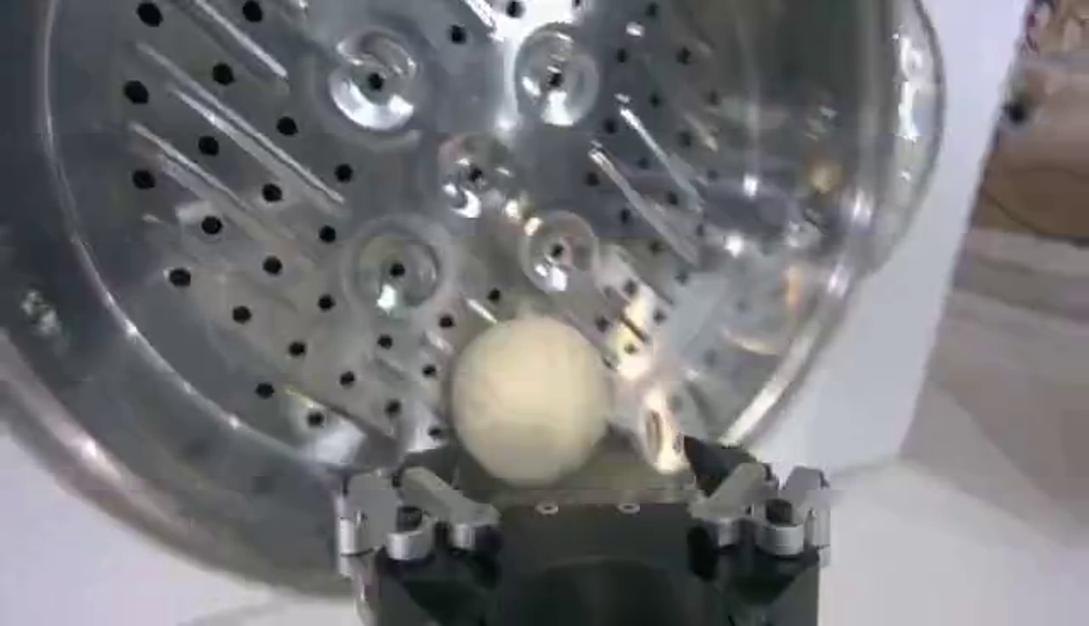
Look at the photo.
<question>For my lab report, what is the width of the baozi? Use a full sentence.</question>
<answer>The real width of the baozi is roughly 68 mm.</answer>
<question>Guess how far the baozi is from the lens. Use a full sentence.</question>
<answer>Along the camera's viewing axis, the baozi is 226 mm out.</answer>
